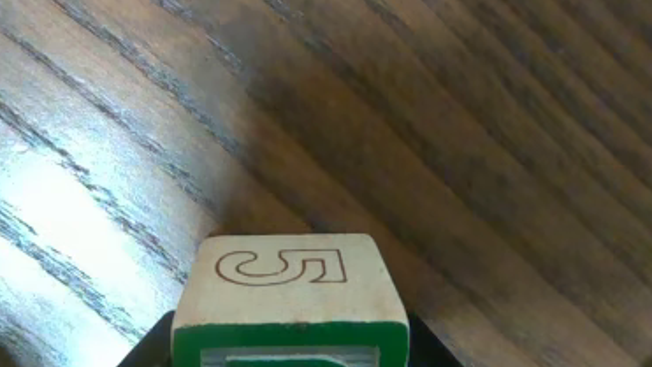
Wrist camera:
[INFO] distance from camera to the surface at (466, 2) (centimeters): 9.4
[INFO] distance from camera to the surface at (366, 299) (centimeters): 7.7
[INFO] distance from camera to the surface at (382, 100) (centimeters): 9.7
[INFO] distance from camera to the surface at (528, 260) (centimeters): 10.7
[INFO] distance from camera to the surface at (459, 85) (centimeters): 9.7
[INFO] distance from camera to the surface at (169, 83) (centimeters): 9.3
